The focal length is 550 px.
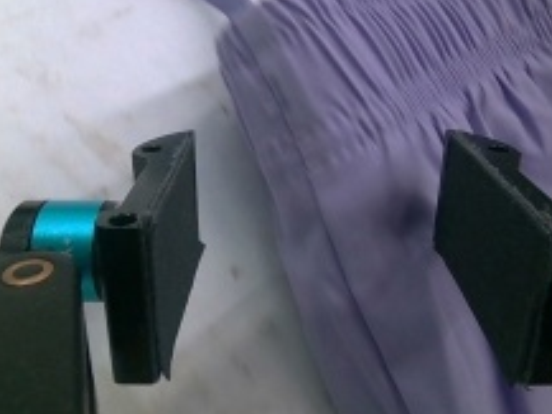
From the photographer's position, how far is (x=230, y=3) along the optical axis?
16.4 centimetres

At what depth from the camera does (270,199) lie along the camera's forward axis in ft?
0.43

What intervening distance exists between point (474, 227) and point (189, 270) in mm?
50

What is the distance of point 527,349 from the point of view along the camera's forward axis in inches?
3.13

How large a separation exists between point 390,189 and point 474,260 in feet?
0.13

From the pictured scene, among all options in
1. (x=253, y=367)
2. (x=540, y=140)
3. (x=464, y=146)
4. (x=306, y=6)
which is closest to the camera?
(x=464, y=146)

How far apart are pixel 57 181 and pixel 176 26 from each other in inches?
2.36

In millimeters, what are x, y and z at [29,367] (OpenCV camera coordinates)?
(-24, 15, 54)

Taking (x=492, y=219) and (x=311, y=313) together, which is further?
(x=311, y=313)

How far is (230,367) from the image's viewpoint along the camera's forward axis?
0.12 metres

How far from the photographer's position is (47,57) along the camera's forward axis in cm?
13.6

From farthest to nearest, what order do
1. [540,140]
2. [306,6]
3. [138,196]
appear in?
[540,140] > [306,6] > [138,196]

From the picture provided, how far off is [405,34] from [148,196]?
4.68 inches

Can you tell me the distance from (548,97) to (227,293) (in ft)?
0.43

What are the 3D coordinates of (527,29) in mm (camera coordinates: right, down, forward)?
(89, -63, 191)

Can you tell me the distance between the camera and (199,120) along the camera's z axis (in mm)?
143

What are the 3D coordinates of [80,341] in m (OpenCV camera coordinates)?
(-0.020, 0.014, 0.058)

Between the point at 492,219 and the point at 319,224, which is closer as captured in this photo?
the point at 492,219

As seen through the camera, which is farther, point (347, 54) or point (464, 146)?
point (347, 54)

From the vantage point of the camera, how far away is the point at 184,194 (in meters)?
0.09

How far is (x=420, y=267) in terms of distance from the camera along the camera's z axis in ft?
0.40

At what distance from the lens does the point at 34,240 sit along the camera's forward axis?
0.256ft

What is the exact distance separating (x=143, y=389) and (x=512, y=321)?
0.07 meters
